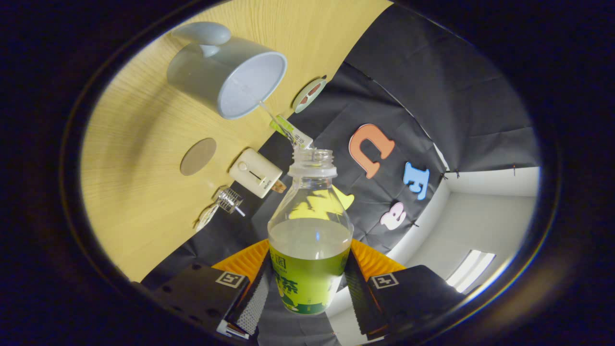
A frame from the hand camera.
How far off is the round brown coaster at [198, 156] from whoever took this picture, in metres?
0.27
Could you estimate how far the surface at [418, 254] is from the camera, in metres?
1.12
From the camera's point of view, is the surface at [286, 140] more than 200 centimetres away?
nope
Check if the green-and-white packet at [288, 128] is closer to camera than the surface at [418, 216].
yep
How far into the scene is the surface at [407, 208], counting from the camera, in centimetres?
104
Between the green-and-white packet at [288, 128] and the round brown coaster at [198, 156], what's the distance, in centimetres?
33
